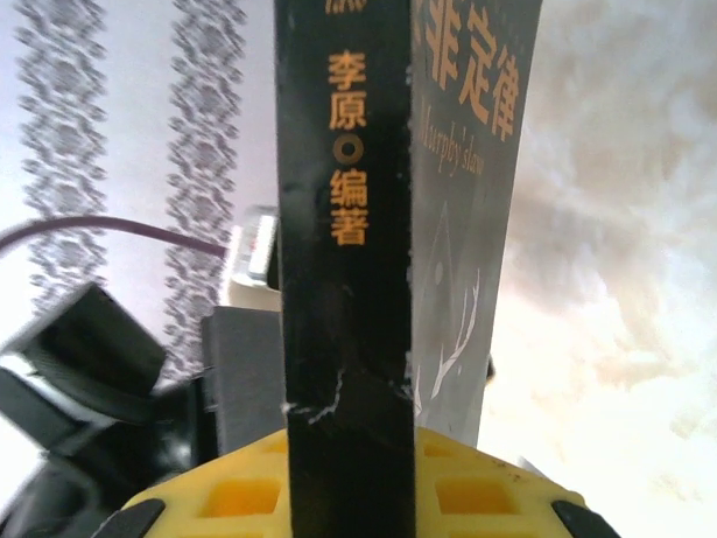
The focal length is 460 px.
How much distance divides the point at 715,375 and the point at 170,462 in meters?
0.266

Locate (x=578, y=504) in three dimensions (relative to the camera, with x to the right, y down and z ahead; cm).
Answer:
(3.0, 3.2, 6.1)

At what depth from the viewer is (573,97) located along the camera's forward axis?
287mm

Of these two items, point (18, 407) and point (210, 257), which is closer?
point (18, 407)

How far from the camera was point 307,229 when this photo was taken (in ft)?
0.173

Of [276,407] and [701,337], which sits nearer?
[276,407]

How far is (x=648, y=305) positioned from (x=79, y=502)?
0.308 m

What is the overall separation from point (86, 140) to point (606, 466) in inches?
20.90

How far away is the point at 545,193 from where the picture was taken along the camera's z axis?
30.7 centimetres

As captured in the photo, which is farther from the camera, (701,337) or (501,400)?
(501,400)

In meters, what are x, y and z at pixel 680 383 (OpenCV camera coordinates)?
(0.157, 0.056, 0.221)

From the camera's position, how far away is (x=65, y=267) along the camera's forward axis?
19.44 inches

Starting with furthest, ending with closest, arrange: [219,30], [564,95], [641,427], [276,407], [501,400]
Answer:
[219,30] > [501,400] > [564,95] > [641,427] > [276,407]

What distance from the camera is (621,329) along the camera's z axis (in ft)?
0.822

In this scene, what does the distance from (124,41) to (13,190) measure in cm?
18.7

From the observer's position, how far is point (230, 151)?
1.715ft

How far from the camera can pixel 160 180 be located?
505 millimetres

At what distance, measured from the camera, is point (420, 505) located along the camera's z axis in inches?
2.39

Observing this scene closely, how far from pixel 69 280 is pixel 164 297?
0.100m

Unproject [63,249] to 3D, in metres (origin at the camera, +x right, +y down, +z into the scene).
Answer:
(-0.317, -0.021, 0.489)

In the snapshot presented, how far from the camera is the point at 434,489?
0.066 meters

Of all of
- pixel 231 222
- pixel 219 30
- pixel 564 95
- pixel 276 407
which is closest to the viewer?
pixel 276 407

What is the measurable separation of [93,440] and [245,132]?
381mm
